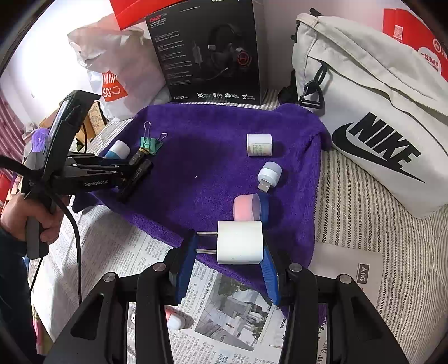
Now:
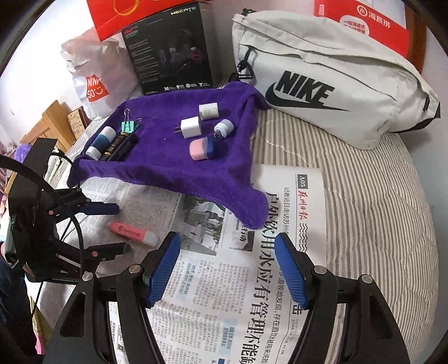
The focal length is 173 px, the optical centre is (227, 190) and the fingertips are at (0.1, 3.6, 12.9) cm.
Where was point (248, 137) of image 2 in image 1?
[312, 200]
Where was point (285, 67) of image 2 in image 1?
[369, 107]
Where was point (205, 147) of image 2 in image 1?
[256, 209]
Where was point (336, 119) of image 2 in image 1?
[409, 187]
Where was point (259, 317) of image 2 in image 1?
out of view
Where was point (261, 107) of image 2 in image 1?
[325, 147]
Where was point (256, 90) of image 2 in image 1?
[322, 125]
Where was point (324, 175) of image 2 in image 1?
[385, 264]
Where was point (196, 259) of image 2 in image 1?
[230, 351]
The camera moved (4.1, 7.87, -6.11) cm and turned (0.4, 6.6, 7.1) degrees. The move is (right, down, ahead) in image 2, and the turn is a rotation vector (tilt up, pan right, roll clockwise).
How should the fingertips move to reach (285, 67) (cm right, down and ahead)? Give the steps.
Same point in image 1: (369, 107)
Lens distortion: too large to triangulate
Estimated depth ≈ 20.3 cm
Right of the camera ≈ 8.9 cm
Down from the camera ≈ -18.8 cm
Offset = (right, down, depth) - fingertips = (8.9, -18.8, 20.3) - (0.1, 3.6, 12.9) = (8.8, -22.4, 7.4) cm
Between the fingers? no
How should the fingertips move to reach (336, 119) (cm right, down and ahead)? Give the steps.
Same point in image 1: (409, 187)
Lens distortion: too large to triangulate
Estimated depth ≈ 20.9 cm
Right of the camera ≈ 16.7 cm
Down from the camera ≈ -10.9 cm
Offset = (right, down, depth) - fingertips = (16.7, -10.9, 20.9) - (0.1, 3.6, 12.9) = (16.6, -14.5, 8.0) cm
Between the fingers? no
